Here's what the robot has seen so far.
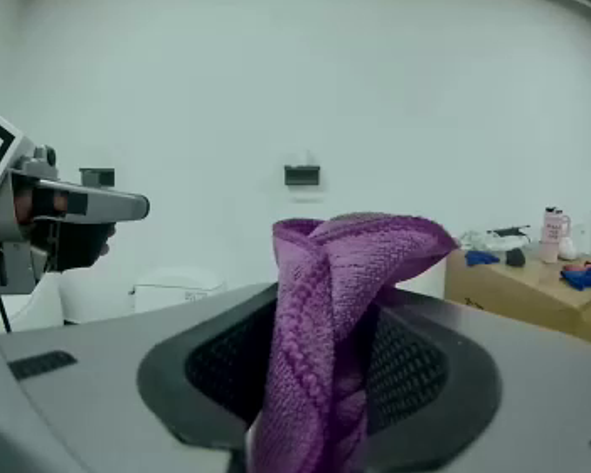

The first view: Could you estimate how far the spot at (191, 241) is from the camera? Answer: 123.3 centimetres
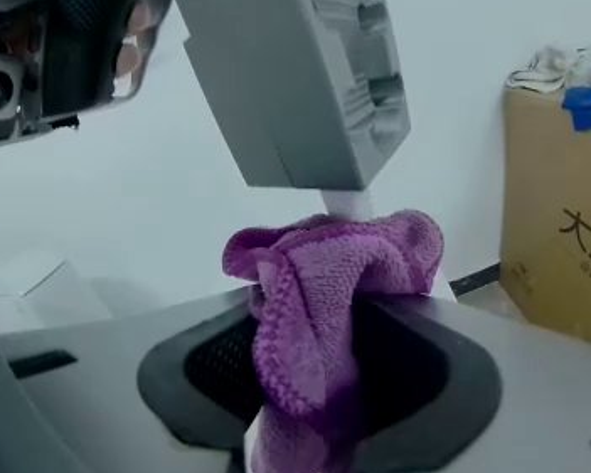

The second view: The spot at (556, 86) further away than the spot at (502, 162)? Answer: No
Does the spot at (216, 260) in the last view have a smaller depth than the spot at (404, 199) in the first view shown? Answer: Yes
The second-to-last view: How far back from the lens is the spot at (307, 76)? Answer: 103.4 centimetres
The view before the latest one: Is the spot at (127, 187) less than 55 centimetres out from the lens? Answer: No
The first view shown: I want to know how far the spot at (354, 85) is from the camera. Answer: 104.0 centimetres
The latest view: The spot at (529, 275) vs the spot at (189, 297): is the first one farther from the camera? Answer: No
